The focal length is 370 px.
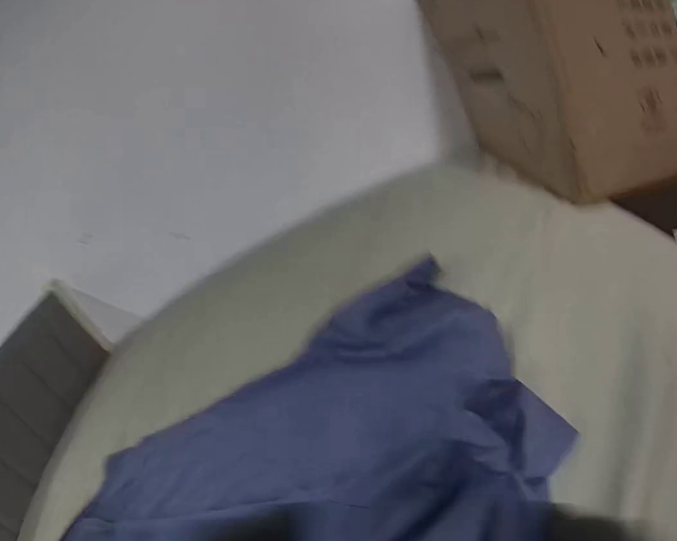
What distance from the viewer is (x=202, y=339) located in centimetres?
77.2

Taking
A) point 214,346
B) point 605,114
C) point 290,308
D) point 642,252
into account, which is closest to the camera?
point 642,252

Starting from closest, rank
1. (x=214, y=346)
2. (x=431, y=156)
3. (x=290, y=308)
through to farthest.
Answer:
(x=290, y=308) → (x=214, y=346) → (x=431, y=156)

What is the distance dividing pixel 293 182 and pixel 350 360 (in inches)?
31.30

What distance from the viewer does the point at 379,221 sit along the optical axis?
30.86 inches

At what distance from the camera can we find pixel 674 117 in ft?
1.188

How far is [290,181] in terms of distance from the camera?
3.564 ft

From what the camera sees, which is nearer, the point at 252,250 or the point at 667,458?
the point at 667,458

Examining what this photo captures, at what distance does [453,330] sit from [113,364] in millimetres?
1301

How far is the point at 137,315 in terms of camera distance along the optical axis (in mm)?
1304

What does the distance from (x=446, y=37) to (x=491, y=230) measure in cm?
59.4

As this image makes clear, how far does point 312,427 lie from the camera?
0.339 meters

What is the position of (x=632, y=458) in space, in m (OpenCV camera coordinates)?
(0.195, 0.118, 0.165)

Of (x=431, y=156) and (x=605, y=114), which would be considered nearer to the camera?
(x=605, y=114)

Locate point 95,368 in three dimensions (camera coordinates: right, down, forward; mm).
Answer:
(-946, 304, 1189)

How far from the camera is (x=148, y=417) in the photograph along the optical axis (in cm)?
62.1

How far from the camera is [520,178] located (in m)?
0.653

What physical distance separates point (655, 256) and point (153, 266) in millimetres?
1350

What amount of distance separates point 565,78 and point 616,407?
0.412 m

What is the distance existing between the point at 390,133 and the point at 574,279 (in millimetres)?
785

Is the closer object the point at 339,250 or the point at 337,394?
the point at 337,394

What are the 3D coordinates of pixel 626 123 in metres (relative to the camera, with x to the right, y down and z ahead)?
(0.381, -0.237, 0.387)

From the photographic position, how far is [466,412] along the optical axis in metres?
0.259
